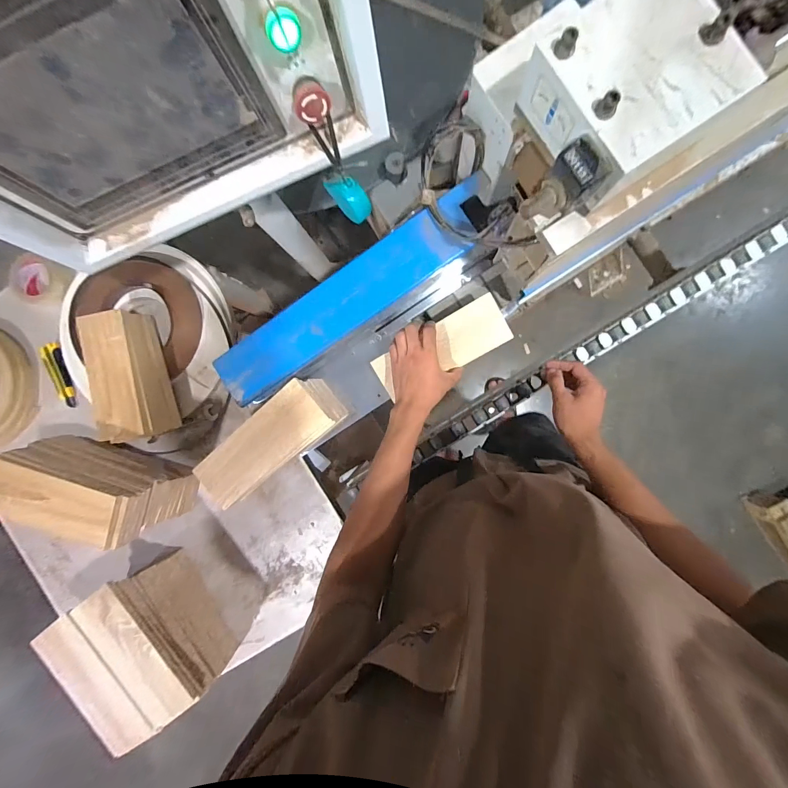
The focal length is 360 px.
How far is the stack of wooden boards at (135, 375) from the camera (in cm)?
71.3
